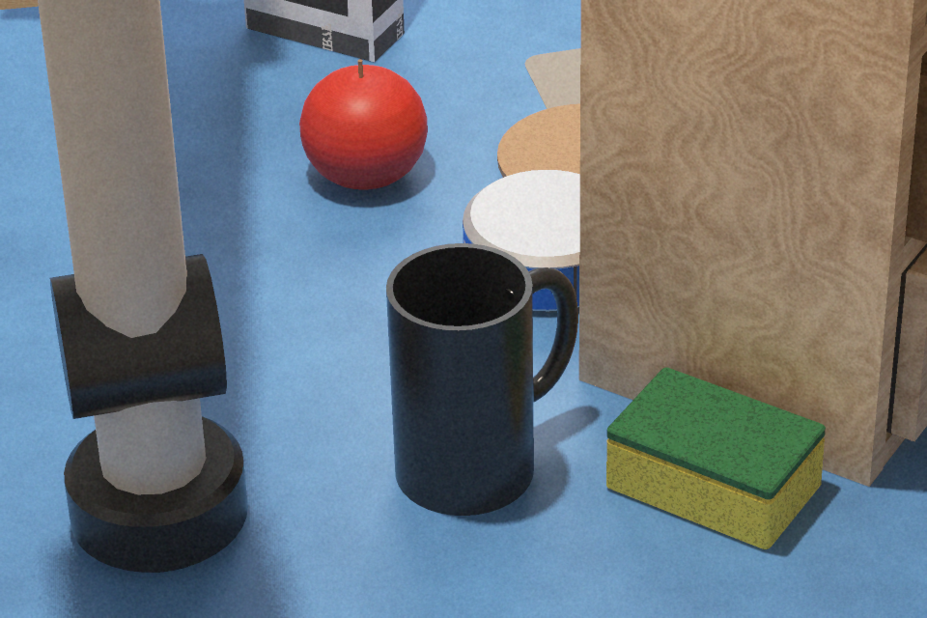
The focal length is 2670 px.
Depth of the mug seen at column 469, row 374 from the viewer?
1.18m
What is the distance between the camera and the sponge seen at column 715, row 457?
1.20m
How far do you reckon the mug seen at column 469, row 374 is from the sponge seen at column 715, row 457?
0.12m
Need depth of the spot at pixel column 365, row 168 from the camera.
1.41m
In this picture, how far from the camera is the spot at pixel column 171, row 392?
1.15m
